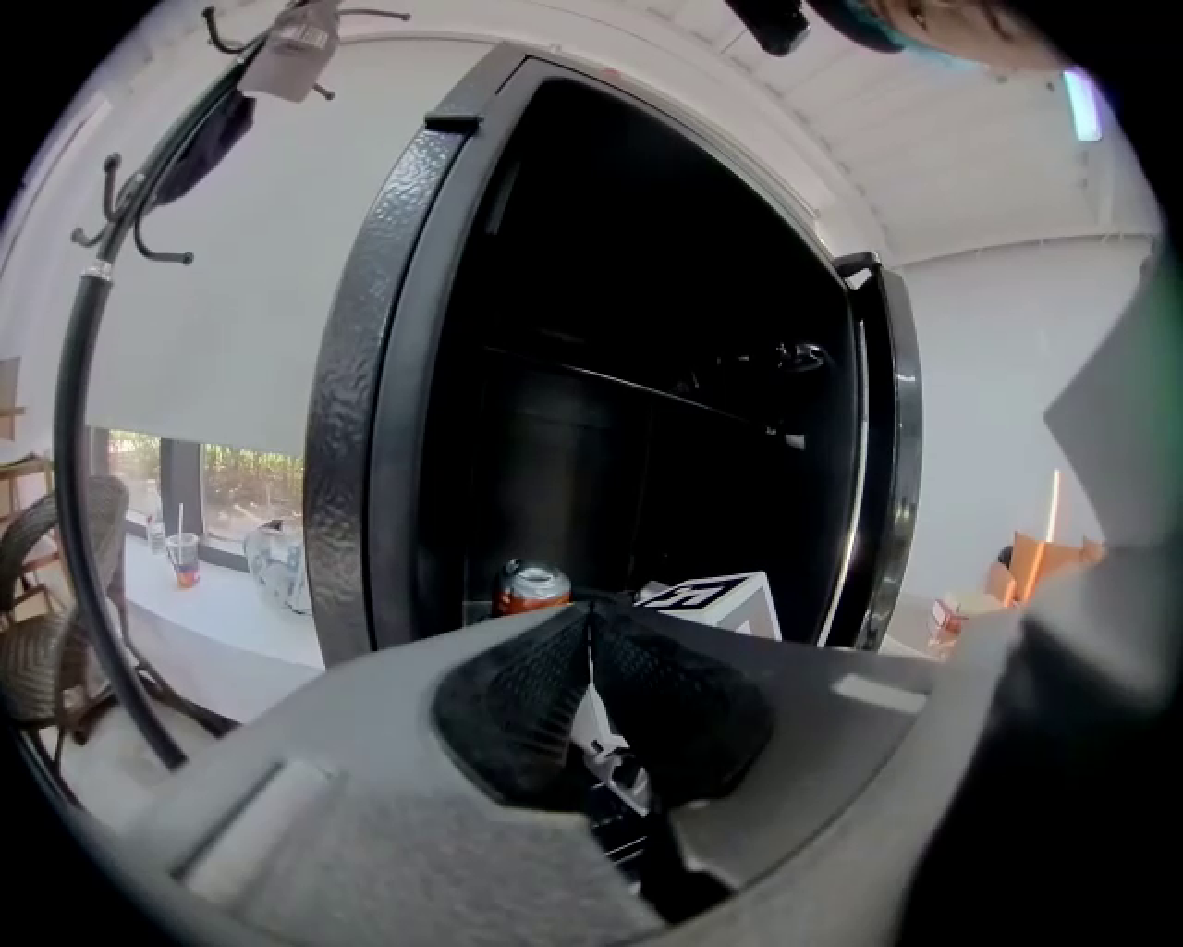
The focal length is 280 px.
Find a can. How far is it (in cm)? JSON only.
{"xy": [531, 587], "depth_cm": 20.3}
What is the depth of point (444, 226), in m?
0.06
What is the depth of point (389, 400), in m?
0.07
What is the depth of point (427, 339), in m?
0.07
